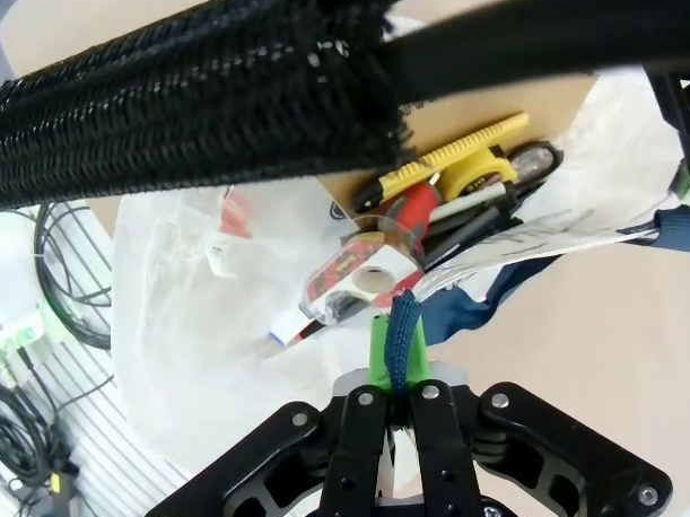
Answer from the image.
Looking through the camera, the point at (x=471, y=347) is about 35 centimeters away.
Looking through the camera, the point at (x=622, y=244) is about 35 centimeters away.
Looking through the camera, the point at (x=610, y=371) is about 36 centimeters away.
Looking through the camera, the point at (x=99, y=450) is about 45 centimeters away.
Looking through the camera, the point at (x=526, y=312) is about 35 centimeters away.
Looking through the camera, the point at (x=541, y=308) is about 35 centimeters away.
